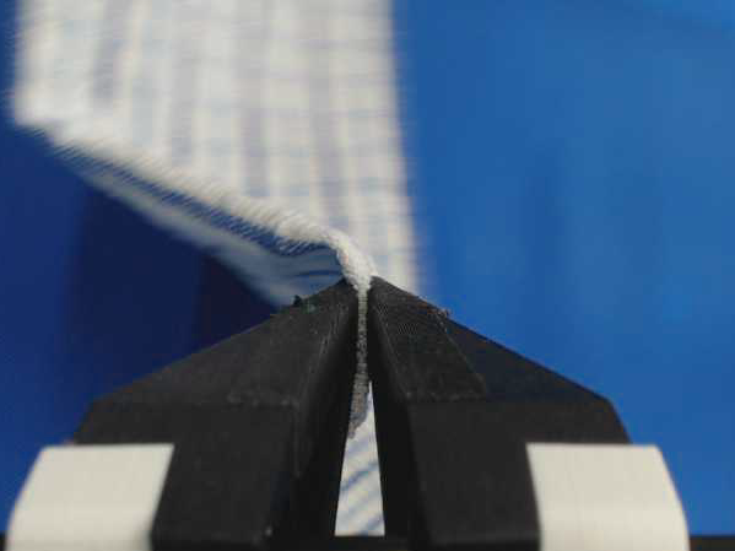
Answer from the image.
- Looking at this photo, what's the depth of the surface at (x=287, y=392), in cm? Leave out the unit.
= 9.2
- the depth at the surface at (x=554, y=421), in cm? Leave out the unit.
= 8.5
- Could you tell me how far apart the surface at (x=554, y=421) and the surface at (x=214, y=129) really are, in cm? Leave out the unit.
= 20.0
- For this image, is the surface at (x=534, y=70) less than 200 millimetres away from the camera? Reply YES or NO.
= NO.
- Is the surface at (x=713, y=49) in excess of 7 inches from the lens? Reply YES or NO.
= YES.
